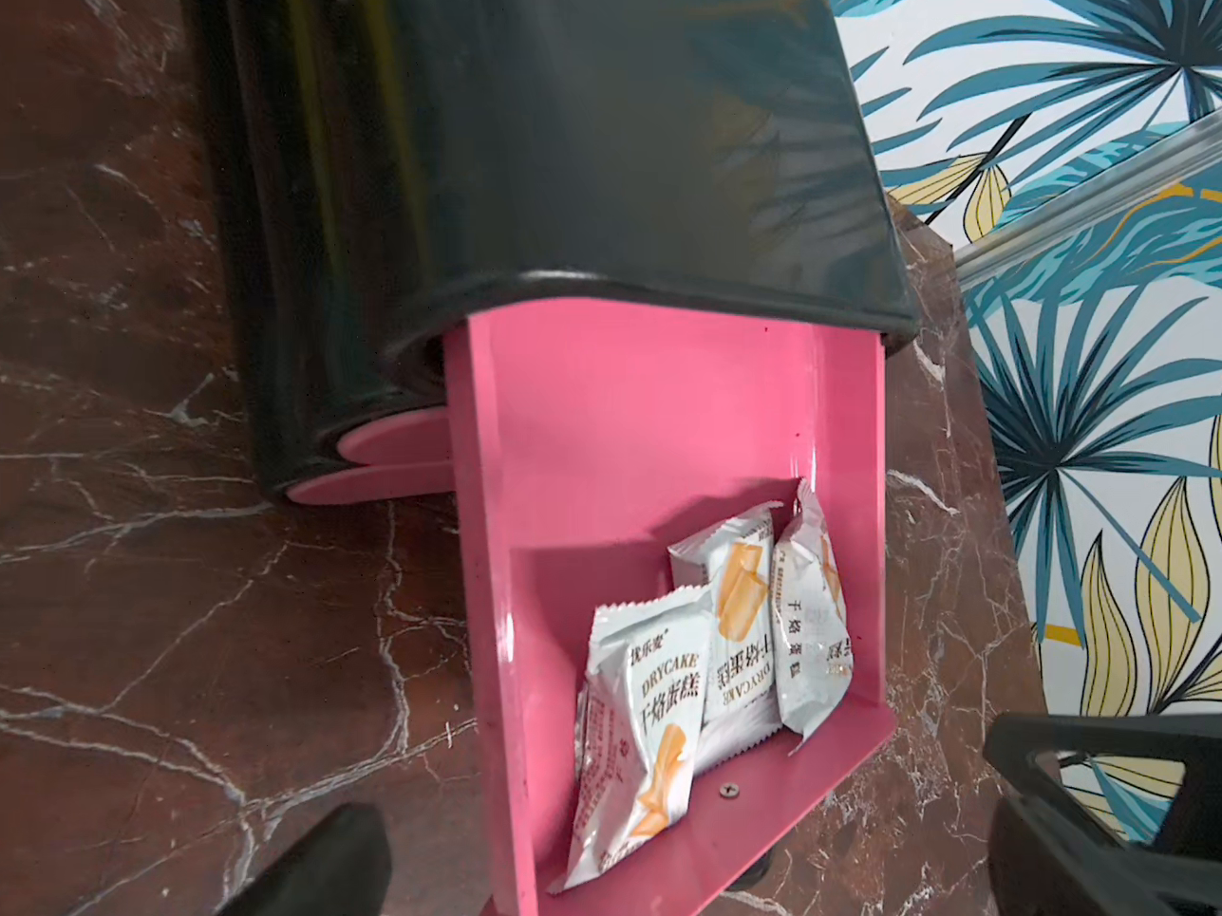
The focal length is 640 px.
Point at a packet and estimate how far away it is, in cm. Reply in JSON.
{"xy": [647, 644], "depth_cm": 17.2}
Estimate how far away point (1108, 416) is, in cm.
71.3
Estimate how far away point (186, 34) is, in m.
0.236
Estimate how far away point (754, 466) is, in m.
0.244
